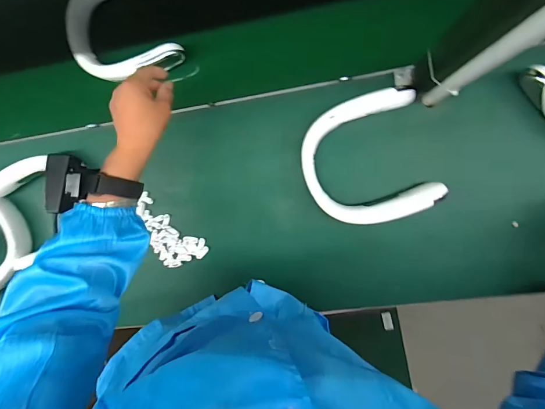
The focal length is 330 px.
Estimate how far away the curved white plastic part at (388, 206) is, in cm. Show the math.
Endpoints: (304, 135), (415, 98)
Real span ≈ 19.4 cm
Span in pixels = sqrt((415 - 304)^2 + (135 - 98)^2) = 117 px
Depth = focal length * real span / span in pixels = 330 * 19.4 / 117 = 54.7 cm
